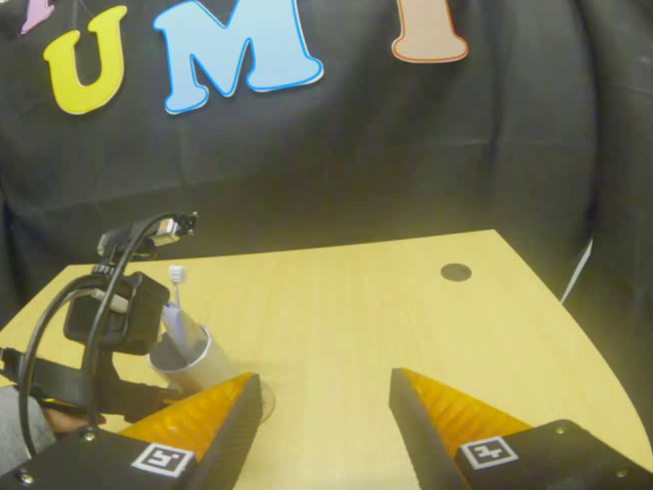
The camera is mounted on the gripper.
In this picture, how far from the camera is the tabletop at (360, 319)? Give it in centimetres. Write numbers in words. forty-six centimetres
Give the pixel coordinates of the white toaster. can't see any white toaster
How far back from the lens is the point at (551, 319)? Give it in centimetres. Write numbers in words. thirty-eight centimetres
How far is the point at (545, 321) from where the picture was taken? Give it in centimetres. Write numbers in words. thirty-eight centimetres
